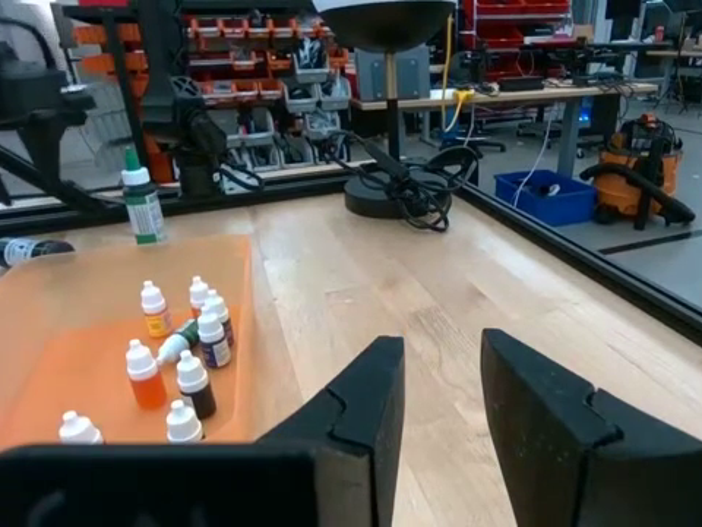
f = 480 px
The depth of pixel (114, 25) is 2.34m.
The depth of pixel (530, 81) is 2.63m.
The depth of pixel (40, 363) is 0.39m.
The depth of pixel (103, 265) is 0.41m.
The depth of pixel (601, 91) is 2.51m.
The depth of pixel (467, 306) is 0.42m.
